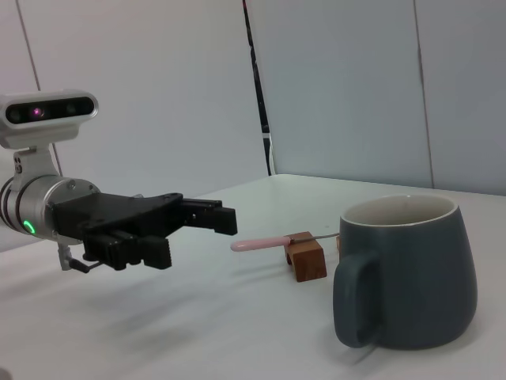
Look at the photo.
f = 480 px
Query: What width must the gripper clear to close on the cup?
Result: 9.6 cm
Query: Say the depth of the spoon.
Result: 47.7 cm
